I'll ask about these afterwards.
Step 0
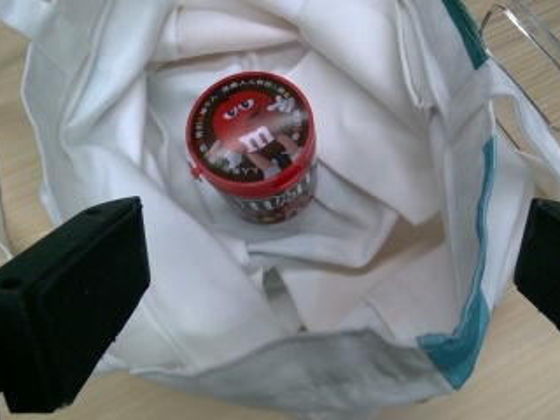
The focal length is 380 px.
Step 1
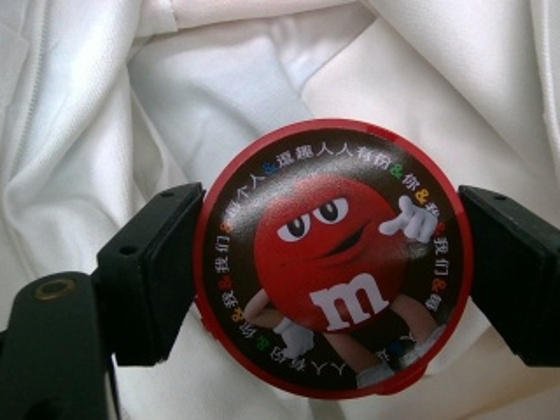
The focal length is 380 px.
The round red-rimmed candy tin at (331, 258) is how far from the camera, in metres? Looks like 0.077 meters.
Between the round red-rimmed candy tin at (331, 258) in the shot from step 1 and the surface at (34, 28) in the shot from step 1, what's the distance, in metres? I get 0.137 meters.
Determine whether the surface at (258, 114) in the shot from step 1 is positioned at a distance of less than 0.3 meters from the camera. yes
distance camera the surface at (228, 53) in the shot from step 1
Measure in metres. 0.190 meters.
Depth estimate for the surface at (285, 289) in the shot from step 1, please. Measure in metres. The camera is 0.078 meters from the surface at (285, 289) in the shot from step 1.
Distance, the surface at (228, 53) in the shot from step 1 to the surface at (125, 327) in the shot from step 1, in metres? Roughly 0.156 meters in a straight line.
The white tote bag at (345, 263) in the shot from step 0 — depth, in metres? The depth is 0.215 meters.
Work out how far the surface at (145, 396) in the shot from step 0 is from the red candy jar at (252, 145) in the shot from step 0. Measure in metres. That's roughly 0.162 meters.
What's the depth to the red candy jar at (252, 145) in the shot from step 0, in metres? About 0.183 meters from the camera.
